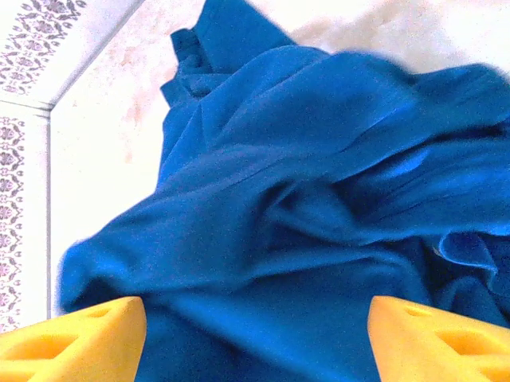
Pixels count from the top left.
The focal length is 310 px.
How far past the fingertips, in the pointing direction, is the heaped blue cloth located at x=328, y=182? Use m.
0.061 m
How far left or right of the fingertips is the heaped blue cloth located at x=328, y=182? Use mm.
33 mm to the right
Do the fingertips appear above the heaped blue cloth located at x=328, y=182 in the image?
no
